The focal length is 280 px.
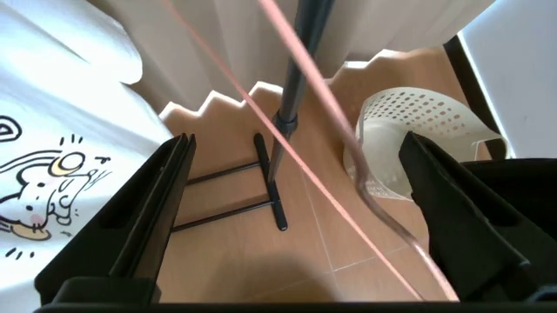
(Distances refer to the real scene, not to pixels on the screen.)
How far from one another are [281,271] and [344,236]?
0.296m

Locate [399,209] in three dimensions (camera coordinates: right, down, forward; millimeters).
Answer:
(545, 224, 1231)

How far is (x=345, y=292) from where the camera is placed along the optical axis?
43.16 inches

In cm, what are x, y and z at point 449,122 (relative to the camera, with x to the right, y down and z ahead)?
(68.9, -14.3, 109.8)

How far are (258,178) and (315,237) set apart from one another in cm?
34.2

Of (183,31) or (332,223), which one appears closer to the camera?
(183,31)

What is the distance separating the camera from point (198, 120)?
1285 mm

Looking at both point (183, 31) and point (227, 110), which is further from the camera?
point (227, 110)

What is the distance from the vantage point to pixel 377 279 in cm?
112.0

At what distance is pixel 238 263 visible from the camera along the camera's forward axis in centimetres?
110.9

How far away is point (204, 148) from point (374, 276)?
2.917 ft

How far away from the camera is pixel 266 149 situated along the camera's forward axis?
1251 mm

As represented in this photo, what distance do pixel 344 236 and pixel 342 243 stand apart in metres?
0.033

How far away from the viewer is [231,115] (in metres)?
1.299

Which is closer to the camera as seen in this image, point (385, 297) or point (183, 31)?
point (183, 31)

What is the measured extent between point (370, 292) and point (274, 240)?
427 mm

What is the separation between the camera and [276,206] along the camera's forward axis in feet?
3.822

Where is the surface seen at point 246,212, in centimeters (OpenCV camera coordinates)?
(-11.8, 22.7, 117.6)

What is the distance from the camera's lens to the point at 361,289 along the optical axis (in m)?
1.103

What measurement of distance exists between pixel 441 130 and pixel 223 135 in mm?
925

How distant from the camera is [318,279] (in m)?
1.114
